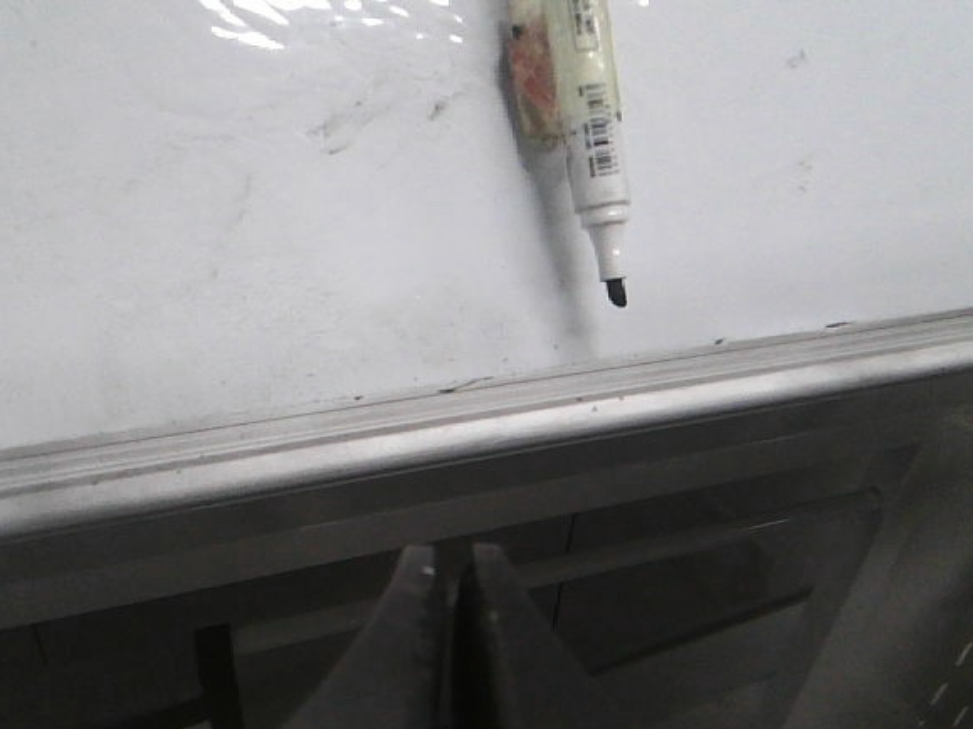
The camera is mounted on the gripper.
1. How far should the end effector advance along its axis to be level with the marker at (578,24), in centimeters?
Approximately 12.8 cm
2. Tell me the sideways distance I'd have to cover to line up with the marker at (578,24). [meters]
0.033 m to the right
